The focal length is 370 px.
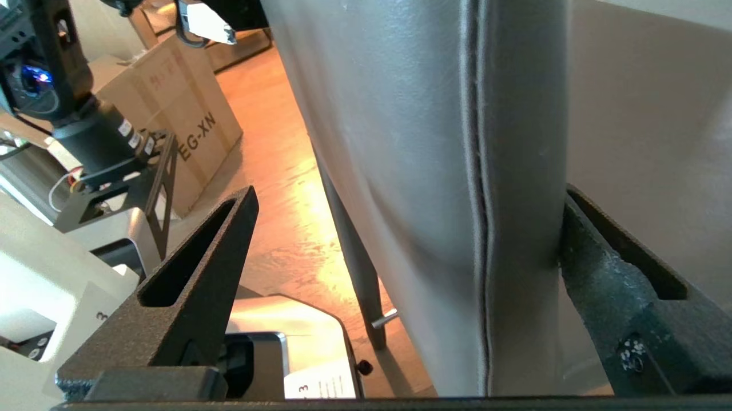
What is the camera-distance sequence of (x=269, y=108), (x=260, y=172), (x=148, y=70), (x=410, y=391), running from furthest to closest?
(x=269, y=108) → (x=260, y=172) → (x=148, y=70) → (x=410, y=391)

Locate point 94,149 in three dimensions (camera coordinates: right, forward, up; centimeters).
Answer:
(-36.7, 49.0, 7.8)

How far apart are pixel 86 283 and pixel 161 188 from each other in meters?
0.198

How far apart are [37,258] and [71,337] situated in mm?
68

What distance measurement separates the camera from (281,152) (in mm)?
1532

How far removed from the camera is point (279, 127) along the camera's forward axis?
5.536ft

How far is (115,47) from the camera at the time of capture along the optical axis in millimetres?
1511

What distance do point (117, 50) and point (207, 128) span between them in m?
0.532

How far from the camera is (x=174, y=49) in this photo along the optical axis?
1.258m

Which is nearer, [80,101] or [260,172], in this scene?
[80,101]

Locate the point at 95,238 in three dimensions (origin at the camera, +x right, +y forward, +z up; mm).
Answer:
(-314, 420, -36)

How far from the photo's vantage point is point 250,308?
2.021ft

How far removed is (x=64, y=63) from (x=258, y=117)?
141.8 cm

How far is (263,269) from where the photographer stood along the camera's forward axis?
1.102m

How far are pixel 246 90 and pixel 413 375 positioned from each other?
1842 millimetres

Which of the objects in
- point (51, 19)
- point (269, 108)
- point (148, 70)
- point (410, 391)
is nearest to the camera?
point (51, 19)

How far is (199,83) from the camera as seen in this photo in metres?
1.399

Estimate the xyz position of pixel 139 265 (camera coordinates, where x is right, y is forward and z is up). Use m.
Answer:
(-0.253, 0.406, -0.064)

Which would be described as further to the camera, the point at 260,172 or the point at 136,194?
the point at 260,172

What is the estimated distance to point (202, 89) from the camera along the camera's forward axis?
1.416 m

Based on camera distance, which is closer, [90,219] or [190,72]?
[90,219]

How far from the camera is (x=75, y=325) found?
0.300 m

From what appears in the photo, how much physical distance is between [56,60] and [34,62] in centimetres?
2.0
